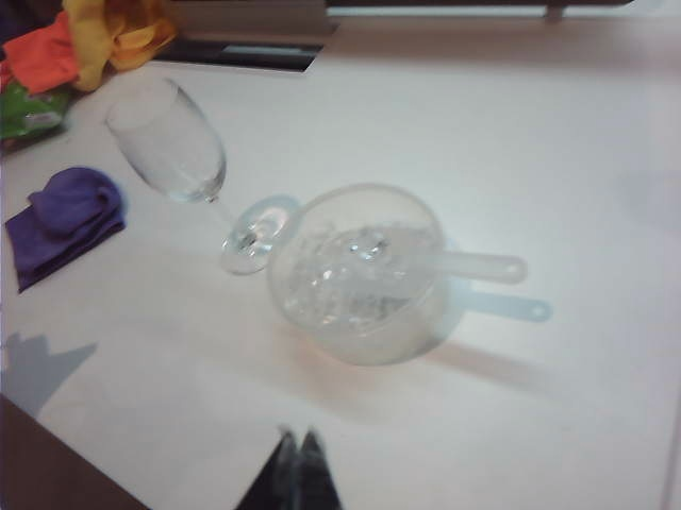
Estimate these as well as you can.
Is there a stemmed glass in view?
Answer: Yes, there is.
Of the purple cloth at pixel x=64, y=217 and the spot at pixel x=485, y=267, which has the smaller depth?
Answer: the spot at pixel x=485, y=267
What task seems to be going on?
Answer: A robot gripper seems to be getting ready to handle the ice or the glass on the table.
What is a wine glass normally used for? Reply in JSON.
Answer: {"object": "wine glass", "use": "drinking wine"}
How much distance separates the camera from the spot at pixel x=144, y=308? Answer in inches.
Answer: 21.1 inches
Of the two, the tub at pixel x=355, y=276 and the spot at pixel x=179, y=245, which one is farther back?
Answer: the spot at pixel x=179, y=245
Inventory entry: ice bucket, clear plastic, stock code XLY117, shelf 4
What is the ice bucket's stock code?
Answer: The ice bucket's stock code is XLY117.
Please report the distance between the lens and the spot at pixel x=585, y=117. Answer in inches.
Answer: 20.2 inches
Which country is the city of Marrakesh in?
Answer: Marrakesh is in Morocco.
